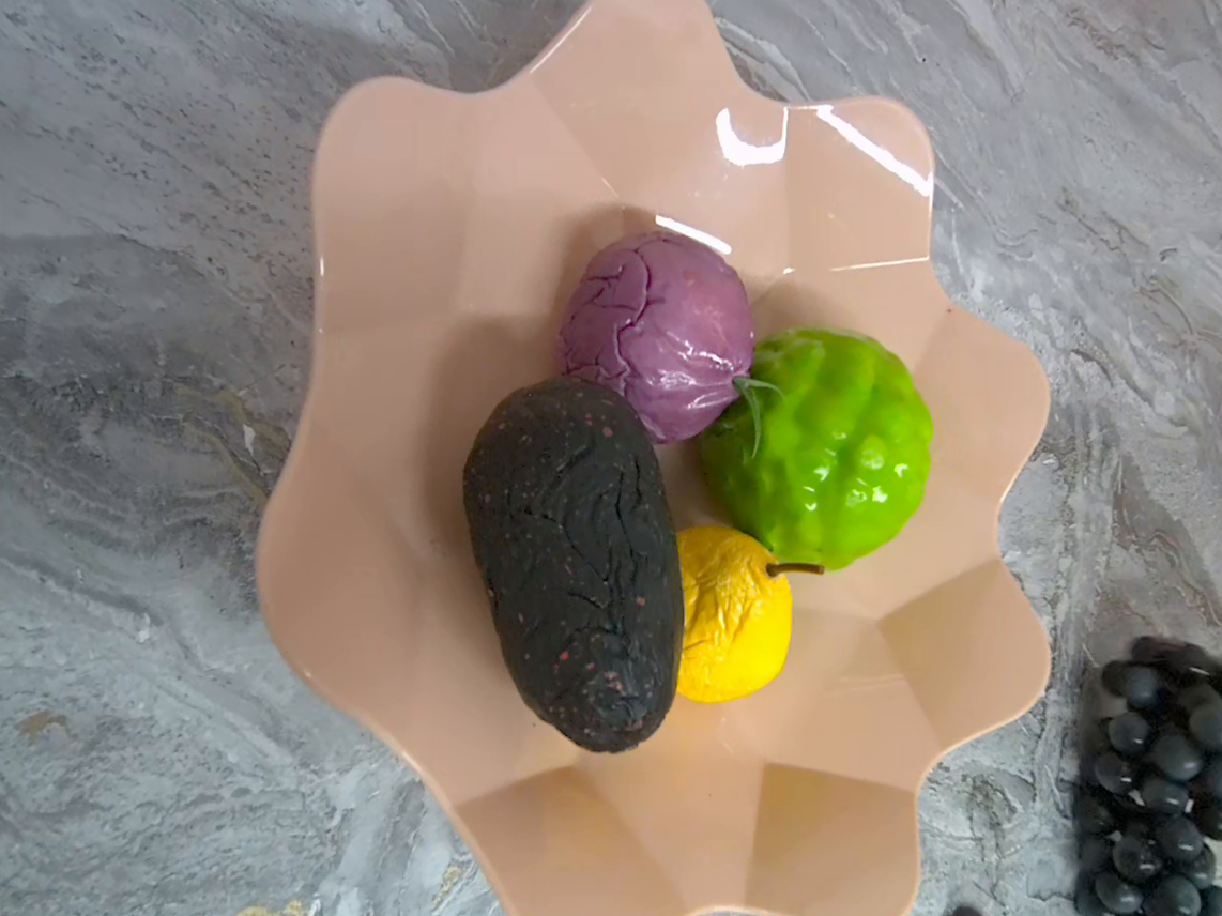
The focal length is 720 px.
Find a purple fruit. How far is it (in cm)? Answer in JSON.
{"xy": [655, 333], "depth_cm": 19.7}
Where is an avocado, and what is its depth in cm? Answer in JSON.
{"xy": [569, 520], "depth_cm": 17.2}
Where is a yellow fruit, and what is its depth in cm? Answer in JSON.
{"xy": [739, 596], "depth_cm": 20.2}
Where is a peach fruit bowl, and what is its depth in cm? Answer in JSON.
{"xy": [754, 810], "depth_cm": 22.4}
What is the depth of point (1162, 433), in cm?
43.0
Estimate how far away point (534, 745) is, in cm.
19.8
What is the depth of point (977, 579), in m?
0.263
